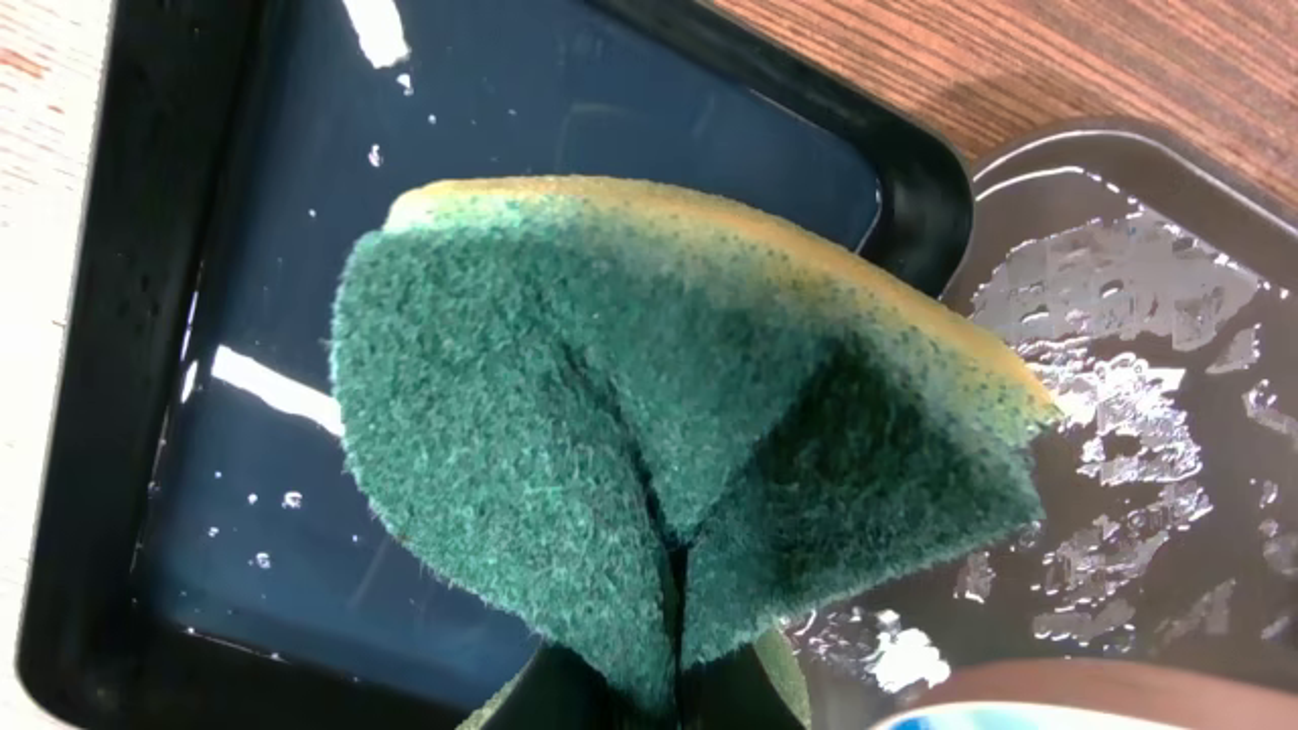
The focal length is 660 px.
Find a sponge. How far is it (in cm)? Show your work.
Location: (670, 447)
Endpoints: (352, 249), (908, 573)
Size in the image = sqrt((908 - 352)**2 + (573 - 249)**2) = 644 px
Real size ~ 6.7 cm
Distance from the camera = focal length * real size / size in the image = 660 * 6.7 / 644 = 6.9 cm
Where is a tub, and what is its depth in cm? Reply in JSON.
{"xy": [122, 408], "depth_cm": 18.4}
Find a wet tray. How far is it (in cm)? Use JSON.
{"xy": [1136, 386], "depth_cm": 21.3}
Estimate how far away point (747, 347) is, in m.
0.066
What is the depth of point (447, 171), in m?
0.180
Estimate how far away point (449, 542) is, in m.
0.073
